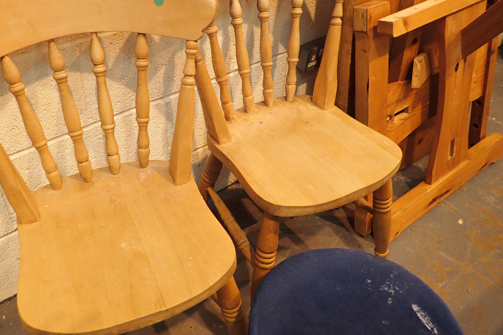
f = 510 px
Judging by the image, how wide do you think the wooden batten near column 453, row 96 is? (Unit: cm) No need to be exact. -> 8 centimeters
What's the end-to-end length of the chair seat near column 305, row 157? (Unit: cm) No need to be exact. -> 38 centimeters
Compare the depth of the turned wooden spindle near column 184, row 120 and the wooden chair near column 289, row 125. Which is farther? -> the wooden chair
What would the wooden batten near column 453, row 96 measure tip to tip? (Unit: cm) No need to be exact. -> 42 centimeters
Judging by the image, how wide do you think the wooden chair leg near column 265, row 249 is? (Unit: cm) No need to be exact. -> 4 centimeters
Does the wooden chair leg near column 265, row 249 or the wooden batten near column 453, row 96 sit farther from the camera? -> the wooden batten
